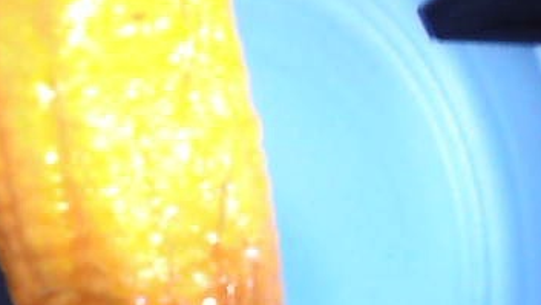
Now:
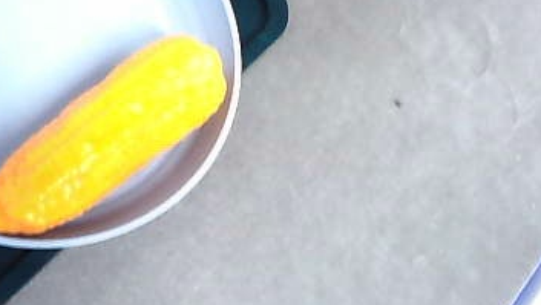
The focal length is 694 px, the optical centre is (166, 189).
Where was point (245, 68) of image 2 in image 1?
hidden
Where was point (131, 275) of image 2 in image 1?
hidden
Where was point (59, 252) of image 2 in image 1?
hidden
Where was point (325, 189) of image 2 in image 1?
hidden
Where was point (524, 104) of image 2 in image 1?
out of view
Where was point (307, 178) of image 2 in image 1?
hidden
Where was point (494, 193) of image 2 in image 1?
out of view
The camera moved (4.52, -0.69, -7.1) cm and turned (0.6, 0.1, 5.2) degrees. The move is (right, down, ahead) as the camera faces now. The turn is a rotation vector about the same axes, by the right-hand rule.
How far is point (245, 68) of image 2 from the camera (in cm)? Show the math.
In image 1: hidden, so can't triangulate
Estimated depth ≈ 39.5 cm
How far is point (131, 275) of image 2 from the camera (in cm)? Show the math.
In image 1: hidden, so can't triangulate
Estimated depth ≈ 35.5 cm
